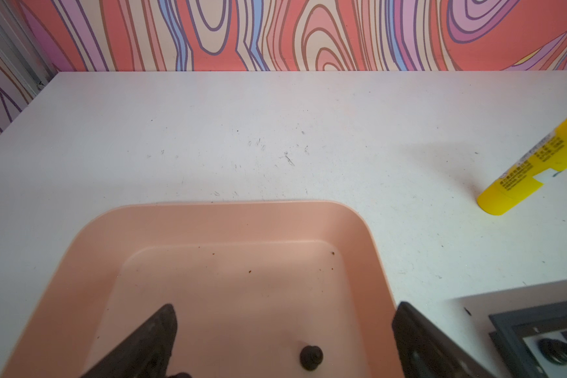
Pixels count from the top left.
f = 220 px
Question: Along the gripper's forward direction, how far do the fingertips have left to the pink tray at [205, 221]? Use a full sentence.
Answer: Only counting the approach direction, the pink tray at [205, 221] is forward of the fingertip plane by 3.0 in.

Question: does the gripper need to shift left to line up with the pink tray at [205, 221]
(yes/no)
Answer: yes

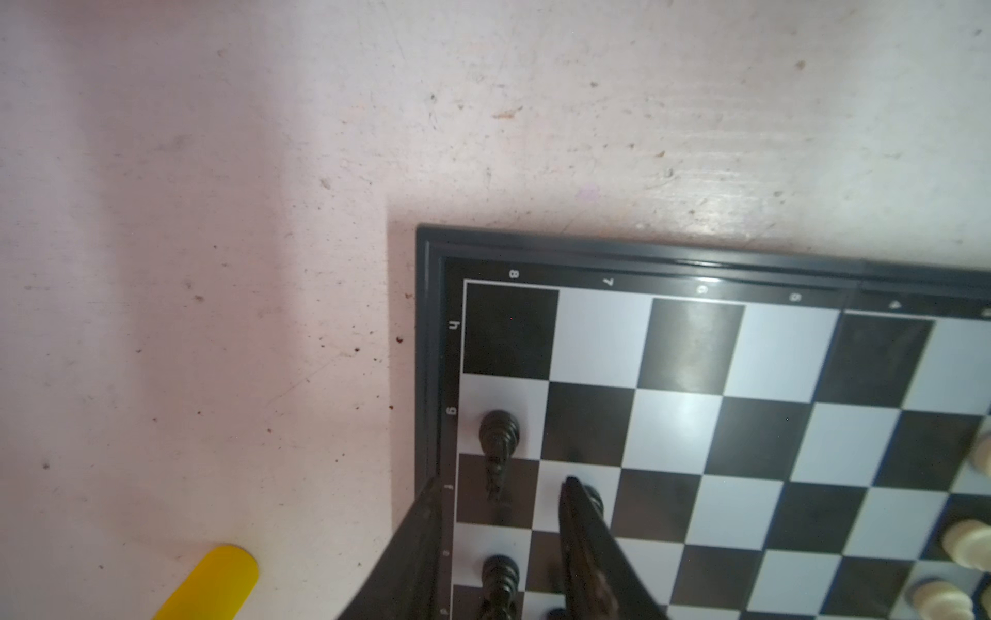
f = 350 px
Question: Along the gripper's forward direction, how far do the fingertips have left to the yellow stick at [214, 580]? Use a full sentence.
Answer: Only counting the approach direction, the yellow stick at [214, 580] is forward of the fingertip plane by 0.8 in.

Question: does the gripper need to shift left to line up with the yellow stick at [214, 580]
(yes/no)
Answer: yes

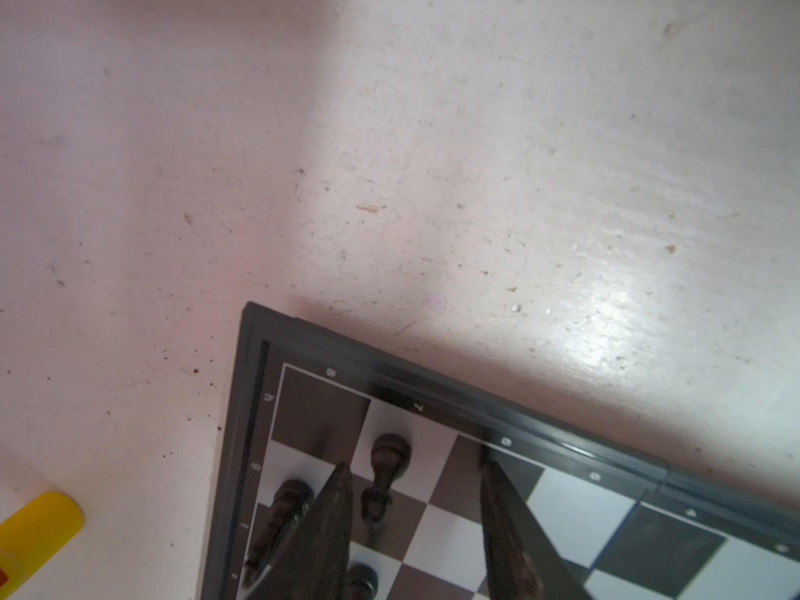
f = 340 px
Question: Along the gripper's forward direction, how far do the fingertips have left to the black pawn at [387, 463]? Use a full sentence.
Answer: Only counting the approach direction, the black pawn at [387, 463] is forward of the fingertip plane by 0.2 in.

